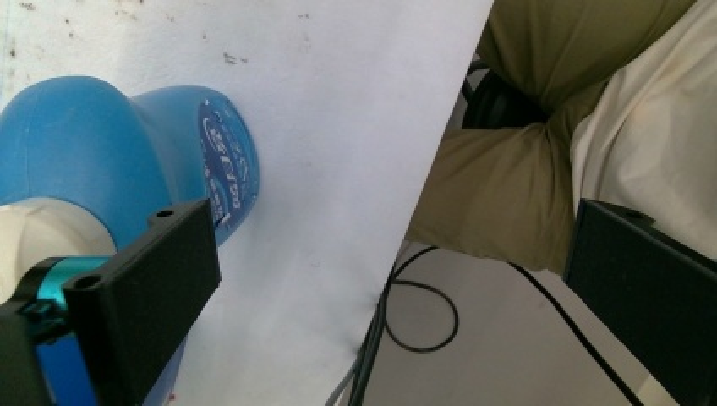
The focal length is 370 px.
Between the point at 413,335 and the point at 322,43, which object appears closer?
the point at 322,43

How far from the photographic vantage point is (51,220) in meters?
0.075

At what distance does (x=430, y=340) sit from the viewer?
1102 millimetres

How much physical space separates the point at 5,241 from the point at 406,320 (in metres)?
1.074

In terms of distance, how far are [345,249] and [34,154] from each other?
215 millimetres

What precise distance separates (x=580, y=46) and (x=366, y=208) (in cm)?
30.2

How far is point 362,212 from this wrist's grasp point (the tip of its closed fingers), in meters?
0.175

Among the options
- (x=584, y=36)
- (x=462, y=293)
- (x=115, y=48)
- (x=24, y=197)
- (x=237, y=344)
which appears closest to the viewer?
(x=24, y=197)

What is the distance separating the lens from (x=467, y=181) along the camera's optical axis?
0.431m

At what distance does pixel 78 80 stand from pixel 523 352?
1299 millimetres

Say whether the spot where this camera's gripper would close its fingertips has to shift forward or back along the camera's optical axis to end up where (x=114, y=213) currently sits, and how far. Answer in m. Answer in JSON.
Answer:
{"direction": "back", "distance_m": 0.023}

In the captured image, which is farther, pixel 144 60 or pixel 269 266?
pixel 269 266

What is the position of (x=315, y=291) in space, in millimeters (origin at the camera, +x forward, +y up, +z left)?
(300, -72, 35)

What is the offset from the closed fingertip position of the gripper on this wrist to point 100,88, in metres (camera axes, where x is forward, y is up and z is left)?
(0.003, 0.038, 0.091)

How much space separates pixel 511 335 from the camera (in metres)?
1.125

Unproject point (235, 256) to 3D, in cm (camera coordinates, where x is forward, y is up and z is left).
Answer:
(28.6, -4.1, 9.6)

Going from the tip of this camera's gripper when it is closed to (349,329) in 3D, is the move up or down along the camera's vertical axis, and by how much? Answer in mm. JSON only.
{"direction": "down", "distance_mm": 105}

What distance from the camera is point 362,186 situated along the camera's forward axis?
0.923 feet

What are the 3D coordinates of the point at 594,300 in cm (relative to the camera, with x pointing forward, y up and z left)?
(9.1, -2.4, -5.9)

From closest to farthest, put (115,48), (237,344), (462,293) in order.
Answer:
(115,48) < (237,344) < (462,293)

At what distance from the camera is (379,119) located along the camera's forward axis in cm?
27.0

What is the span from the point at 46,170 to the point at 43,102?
2.3 cm

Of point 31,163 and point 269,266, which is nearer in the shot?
point 31,163

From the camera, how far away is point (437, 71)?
0.869ft

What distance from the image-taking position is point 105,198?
0.099 metres

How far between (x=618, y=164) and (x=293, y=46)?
322mm

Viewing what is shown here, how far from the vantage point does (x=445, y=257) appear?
3.392 feet
